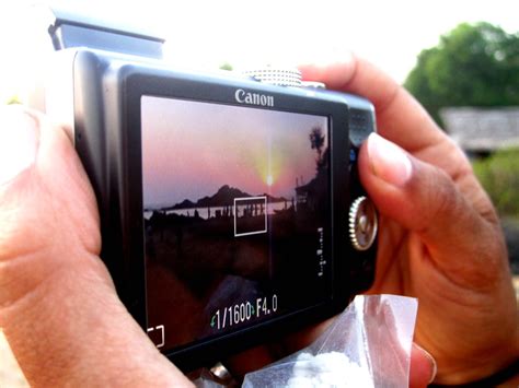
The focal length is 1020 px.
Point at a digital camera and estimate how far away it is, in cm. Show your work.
Location: (216, 189)
Opposite edges: (52, 25), (334, 314)
Span in pixels = sqrt((334 - 52)**2 + (314 - 25)**2) = 404 px
Physical span ~ 8.1 cm
Depth = focal length * physical span / span in pixels = 1020 * 8.1 / 404 = 20.5 cm
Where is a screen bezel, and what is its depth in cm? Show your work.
Location: (135, 208)
Opposite edges: (187, 74), (268, 334)
Span in pixels = sqrt((268 - 187)**2 + (334 - 74)**2) = 272 px
Physical span ~ 5.4 cm
Depth = focal length * physical span / span in pixels = 1020 * 5.4 / 272 = 20.2 cm
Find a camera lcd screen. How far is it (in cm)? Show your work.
Location: (231, 216)
Opposite edges: (220, 334), (240, 107)
Span in pixels = sqrt((240 - 220)**2 + (334 - 107)**2) = 228 px
Physical span ~ 4.7 cm
Depth = focal length * physical span / span in pixels = 1020 * 4.7 / 228 = 21.0 cm
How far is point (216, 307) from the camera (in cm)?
20.6
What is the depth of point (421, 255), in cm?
29.8
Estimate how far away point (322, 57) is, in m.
0.289
